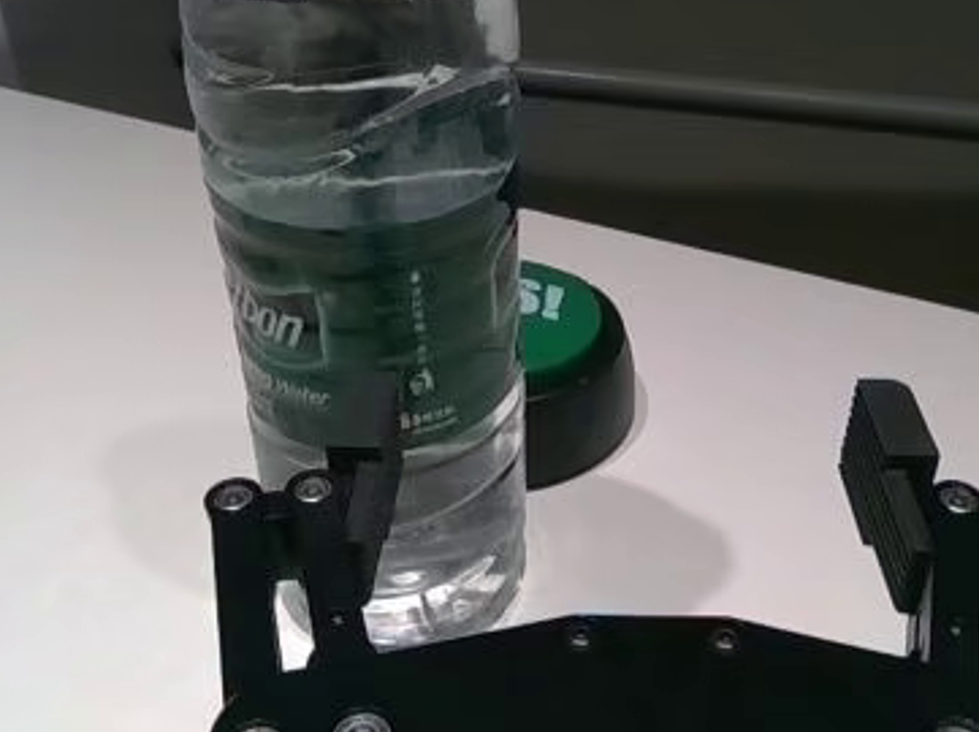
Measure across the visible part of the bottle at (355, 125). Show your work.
Actual size: about 5.8 cm
Opposite edges: (199, 137), (515, 114)
Size in pixels = sqrt((515 - 199)^2 + (137 - 114)^2) = 317 px
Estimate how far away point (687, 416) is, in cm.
33.7
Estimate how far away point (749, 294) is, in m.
0.397
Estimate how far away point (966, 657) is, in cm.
12.6
